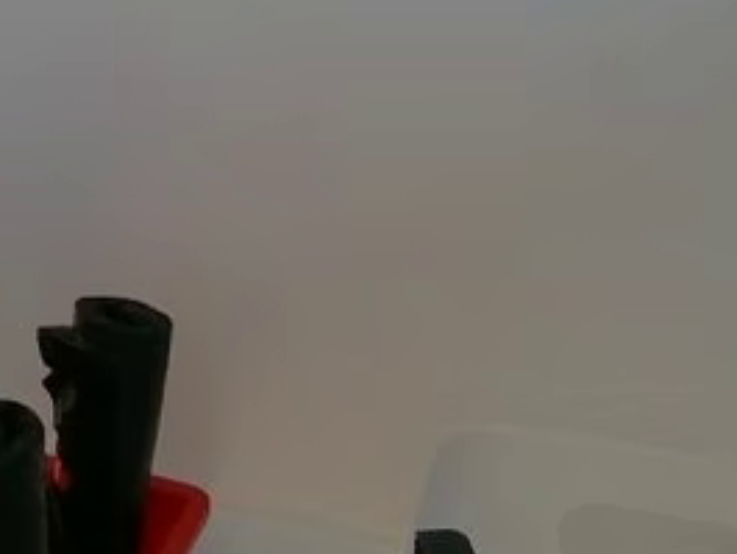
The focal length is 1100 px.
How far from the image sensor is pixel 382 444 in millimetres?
602

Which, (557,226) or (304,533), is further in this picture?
(304,533)

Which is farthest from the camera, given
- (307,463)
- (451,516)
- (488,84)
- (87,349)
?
(307,463)

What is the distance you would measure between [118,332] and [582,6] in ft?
0.818

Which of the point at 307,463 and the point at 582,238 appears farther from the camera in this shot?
the point at 307,463

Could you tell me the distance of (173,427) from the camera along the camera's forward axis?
2.042ft

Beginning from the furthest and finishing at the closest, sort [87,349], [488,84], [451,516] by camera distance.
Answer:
[488,84] > [451,516] > [87,349]

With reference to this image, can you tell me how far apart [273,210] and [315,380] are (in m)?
0.097

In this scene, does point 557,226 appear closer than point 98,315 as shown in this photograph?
No

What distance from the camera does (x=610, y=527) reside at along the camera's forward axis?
0.506 m

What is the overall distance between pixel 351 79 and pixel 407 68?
27 mm

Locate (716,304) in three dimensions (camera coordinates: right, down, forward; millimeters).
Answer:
(157, 12, 543)

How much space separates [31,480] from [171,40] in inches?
10.47

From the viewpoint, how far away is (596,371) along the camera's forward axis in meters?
0.566

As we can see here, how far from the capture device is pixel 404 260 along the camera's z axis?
0.561 m

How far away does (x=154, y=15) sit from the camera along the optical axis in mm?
536

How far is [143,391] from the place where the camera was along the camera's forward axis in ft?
1.455

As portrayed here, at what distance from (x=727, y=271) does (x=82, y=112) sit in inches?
12.69

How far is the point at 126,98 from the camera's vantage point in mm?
553

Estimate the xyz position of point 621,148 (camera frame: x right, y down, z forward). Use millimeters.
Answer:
(112, -58, 523)

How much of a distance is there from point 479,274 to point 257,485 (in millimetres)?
181

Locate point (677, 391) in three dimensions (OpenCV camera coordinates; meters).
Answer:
(0.145, 0.054, 0.562)

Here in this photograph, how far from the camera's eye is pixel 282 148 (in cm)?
55.0
